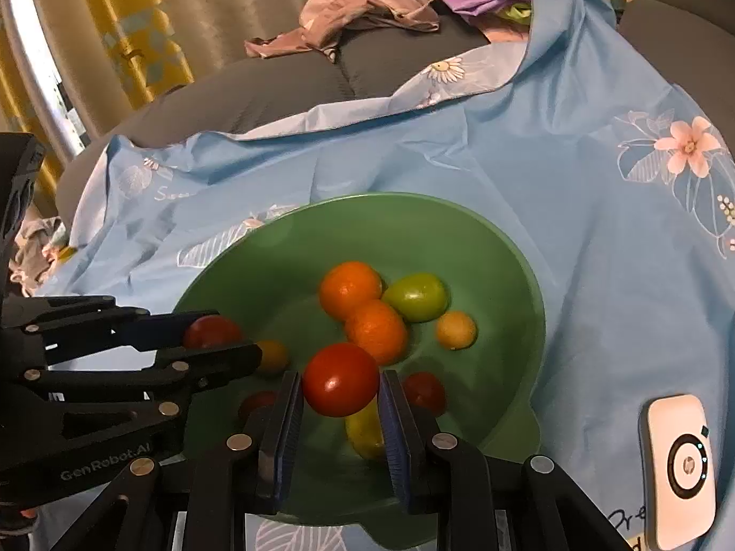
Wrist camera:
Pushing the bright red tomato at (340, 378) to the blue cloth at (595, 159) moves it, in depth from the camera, farther
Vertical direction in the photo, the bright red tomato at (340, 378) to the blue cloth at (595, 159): up.
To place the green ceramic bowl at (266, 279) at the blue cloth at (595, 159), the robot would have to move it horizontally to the right in the image.
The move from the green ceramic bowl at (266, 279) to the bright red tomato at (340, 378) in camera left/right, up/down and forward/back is 55mm to the right, 40mm down and 131mm back.
